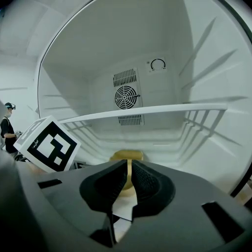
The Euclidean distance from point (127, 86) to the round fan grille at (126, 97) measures 3.7cm.
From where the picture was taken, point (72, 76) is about 22.4cm away.
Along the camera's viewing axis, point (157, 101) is 21.9cm out.
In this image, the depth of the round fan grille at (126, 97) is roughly 24.6cm.
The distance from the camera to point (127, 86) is 24.0cm.
